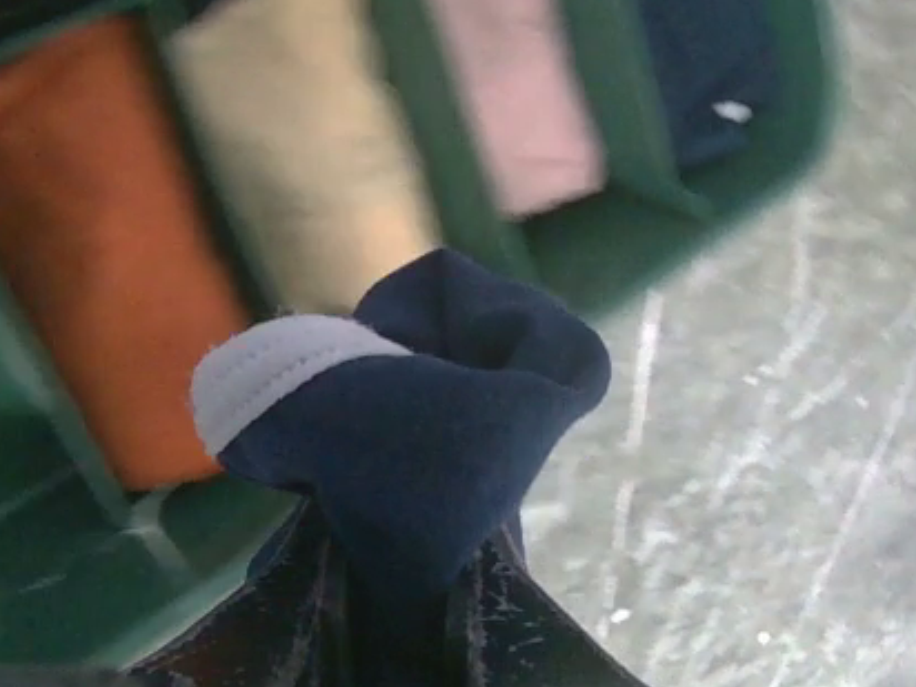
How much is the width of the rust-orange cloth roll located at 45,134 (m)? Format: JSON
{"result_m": 0.045}
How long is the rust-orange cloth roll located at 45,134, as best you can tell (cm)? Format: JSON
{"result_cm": 10.2}
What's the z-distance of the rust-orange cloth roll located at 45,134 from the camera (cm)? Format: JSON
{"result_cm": 20.0}
